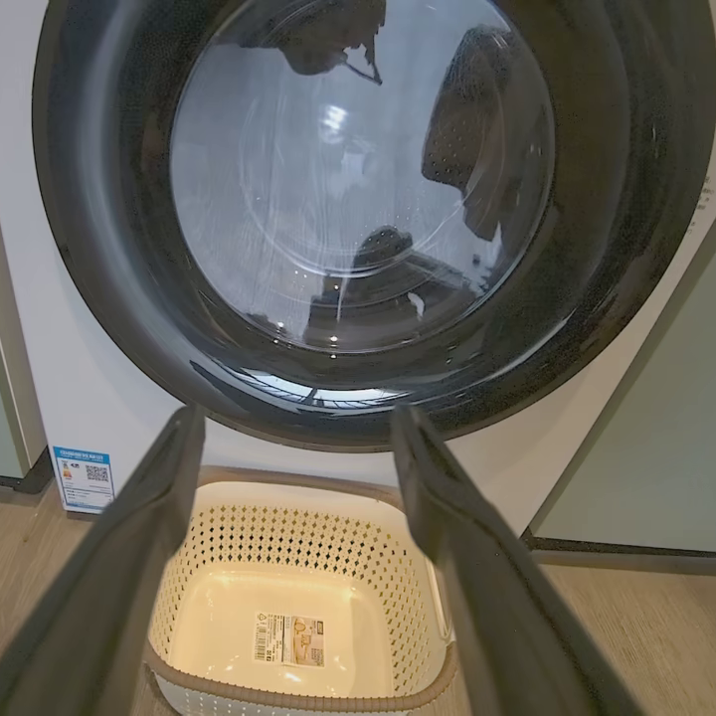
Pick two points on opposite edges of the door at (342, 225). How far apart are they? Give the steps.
True size ≈ 47.4 cm
Opposite edges: (51, 225), (686, 225)
Apparent size = 686 − 51 = 635 px
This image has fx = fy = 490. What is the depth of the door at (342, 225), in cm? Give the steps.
Distance from the camera = focal length × true size ÷ apparent size = 490 × 47.4 ÷ 635 = 36.6 cm
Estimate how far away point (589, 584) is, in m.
0.670
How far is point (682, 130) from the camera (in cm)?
31.3
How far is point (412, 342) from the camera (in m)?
0.445
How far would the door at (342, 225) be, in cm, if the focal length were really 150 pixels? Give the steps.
Distance from the camera = focal length × true size ÷ apparent size = 150 × 47.4 ÷ 635 = 11.2 cm
